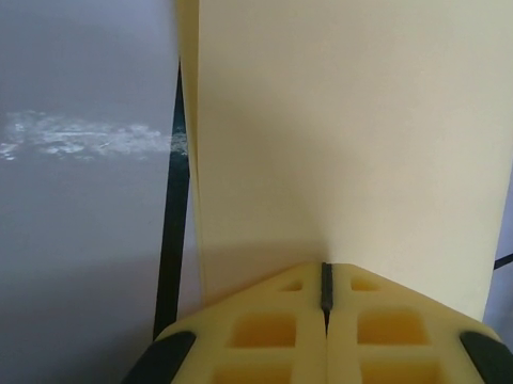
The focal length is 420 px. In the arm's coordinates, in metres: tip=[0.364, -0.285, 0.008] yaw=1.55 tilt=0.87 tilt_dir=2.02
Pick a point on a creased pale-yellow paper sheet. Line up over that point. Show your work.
Creased pale-yellow paper sheet: pixel (357, 58)
Where the gripper would land: (313, 278)
Offset right in the picture ≈ 0.013 m
Offset up in the picture ≈ 0.050 m
Picture right, in the arm's axes = (cos(yaw), sin(yaw)) = (cos(1.55), sin(1.55)) = (0.021, 1.000)
Picture up, in the arm's axes = (-sin(yaw), cos(yaw)) = (-1.000, 0.021)
Move = offset right × picture right + offset up × picture up = 0.013 × (0.021, 1.000) + 0.050 × (-1.000, 0.021) = (-0.050, 0.014) m
New position = tip + move = (0.364, -0.285) + (-0.050, 0.014) = (0.314, -0.271) m
Length of the move = √((-0.050)² + 0.014²) = 0.052 m
Lined up already (within 0.02 m)? 0.052 ≥ 0.02, so no
